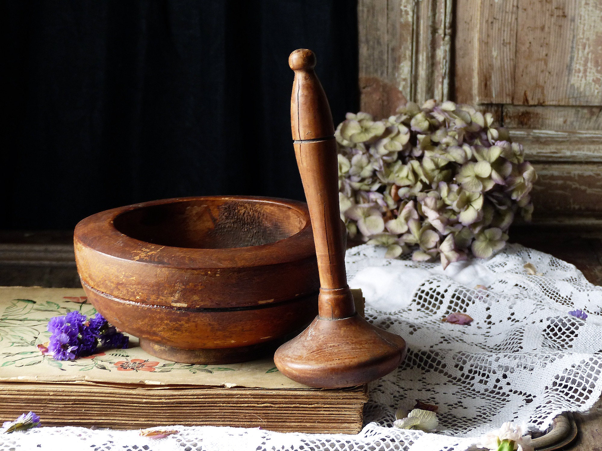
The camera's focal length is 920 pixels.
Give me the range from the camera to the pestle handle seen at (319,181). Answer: Approximately 60.8 cm
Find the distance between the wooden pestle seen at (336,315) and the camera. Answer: Approximately 62.3 cm
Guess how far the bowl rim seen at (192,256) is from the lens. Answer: Approximately 61.7 cm
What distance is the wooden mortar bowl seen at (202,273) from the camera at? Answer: Approximately 60.6 cm
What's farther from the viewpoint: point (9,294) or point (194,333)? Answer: Point (9,294)
